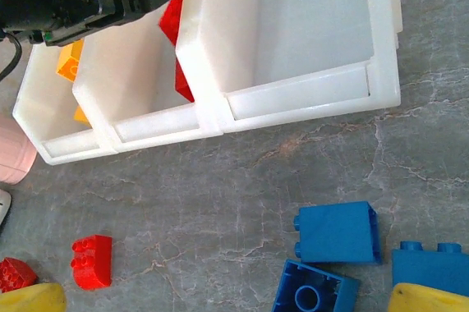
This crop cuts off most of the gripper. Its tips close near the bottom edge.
Which side of the fingers is the red lego at (93, 250) on, and how far over?
=> Left by 12.5 cm.
Which side of the fingers is the blue lego at (315, 300) on, and how far over?
=> Right by 4.7 cm.
Which side of the fingers is the yellow lego at (71, 53) on, and how far over?
=> Left by 17.1 cm.
Estimate the distance from the camera to the yellow lego at (71, 53).
=> 35.0 cm.
Suppose you drive the end effector forward by 9.6 cm. Would you still come up short of the blue lego at (315, 300)?
=> No.
I'm the arm. In my wrist camera, how far is the blue lego at (315, 300) above or below where I'm pointing?
=> Down by 6.0 cm.
